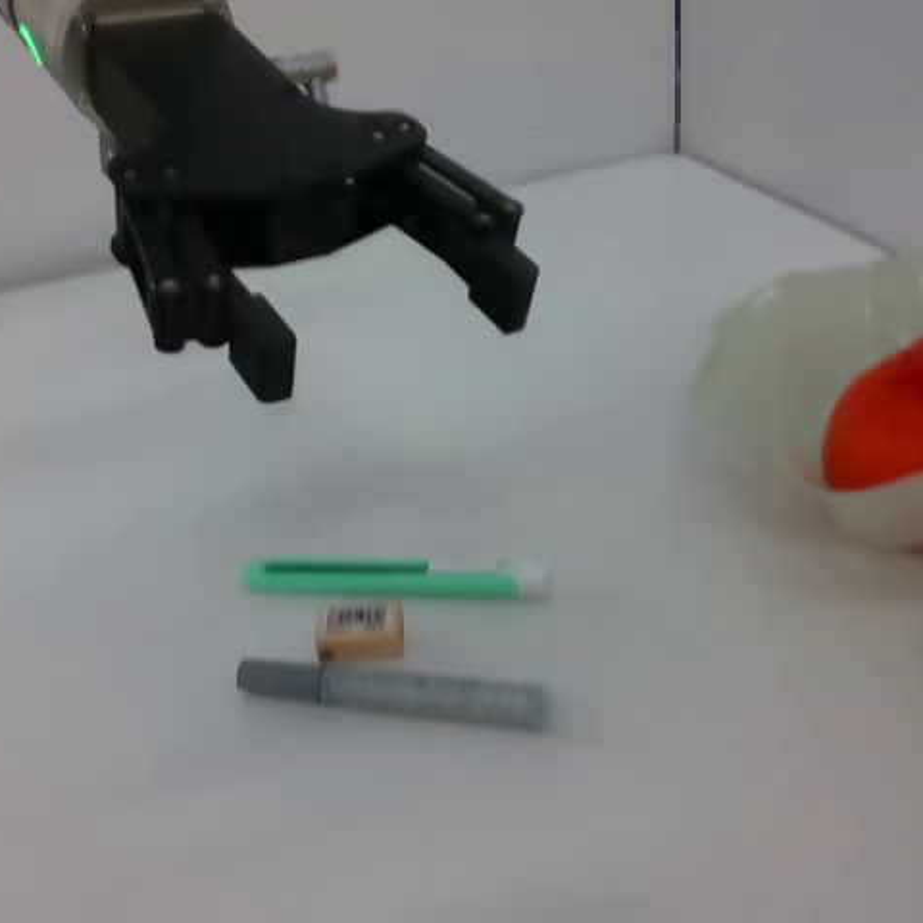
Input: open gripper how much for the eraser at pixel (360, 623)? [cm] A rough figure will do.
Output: approximately 2 cm
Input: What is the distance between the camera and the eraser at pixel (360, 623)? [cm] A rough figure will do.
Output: approximately 44 cm
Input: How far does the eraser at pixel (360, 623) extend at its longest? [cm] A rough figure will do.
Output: approximately 3 cm
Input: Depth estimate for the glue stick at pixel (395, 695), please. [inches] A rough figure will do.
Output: approximately 16 in
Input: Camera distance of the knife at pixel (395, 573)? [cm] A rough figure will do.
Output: approximately 47 cm
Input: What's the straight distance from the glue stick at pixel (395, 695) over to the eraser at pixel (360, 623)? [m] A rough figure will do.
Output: approximately 0.04 m
